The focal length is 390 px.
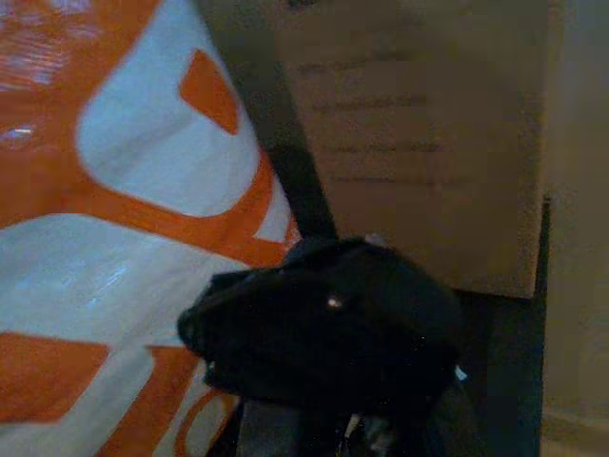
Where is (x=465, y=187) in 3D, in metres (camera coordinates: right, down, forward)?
(0.125, -0.033, 0.307)

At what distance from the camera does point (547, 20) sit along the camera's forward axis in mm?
216

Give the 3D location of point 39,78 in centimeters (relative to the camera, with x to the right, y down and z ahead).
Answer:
(-12.5, -7.0, 17.8)

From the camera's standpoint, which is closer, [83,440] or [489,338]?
[83,440]

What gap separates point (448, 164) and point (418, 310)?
25.1 centimetres

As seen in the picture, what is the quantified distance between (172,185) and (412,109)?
6.99 inches

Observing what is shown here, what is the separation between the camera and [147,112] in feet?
0.708

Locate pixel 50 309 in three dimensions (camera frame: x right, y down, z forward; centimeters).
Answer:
(-13.2, 4.2, 19.7)

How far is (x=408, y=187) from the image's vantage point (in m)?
0.331

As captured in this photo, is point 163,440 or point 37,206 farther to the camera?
point 163,440

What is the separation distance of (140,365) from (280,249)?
13.8cm

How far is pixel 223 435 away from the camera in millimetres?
312

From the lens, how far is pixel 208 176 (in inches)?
10.00

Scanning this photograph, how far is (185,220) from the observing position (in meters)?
0.245

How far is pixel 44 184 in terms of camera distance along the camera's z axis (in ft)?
0.610

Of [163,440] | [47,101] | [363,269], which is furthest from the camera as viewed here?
[163,440]

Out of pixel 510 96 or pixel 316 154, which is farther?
pixel 316 154

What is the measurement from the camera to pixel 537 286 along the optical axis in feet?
1.176

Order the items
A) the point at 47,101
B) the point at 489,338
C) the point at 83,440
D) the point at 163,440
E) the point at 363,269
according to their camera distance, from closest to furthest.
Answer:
1. the point at 363,269
2. the point at 47,101
3. the point at 83,440
4. the point at 163,440
5. the point at 489,338

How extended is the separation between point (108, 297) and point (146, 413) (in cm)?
8.9

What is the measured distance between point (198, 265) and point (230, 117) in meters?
0.103

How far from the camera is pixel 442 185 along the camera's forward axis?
0.314 m

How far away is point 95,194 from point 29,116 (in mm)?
46
